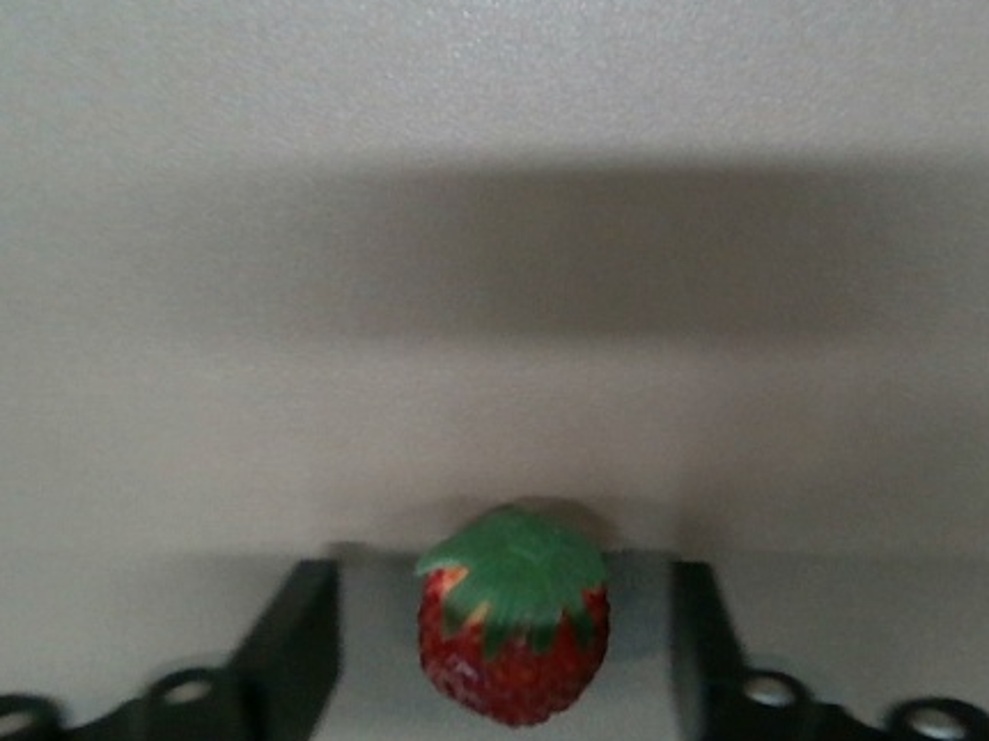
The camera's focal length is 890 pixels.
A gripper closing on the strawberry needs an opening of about 3 centimetres.
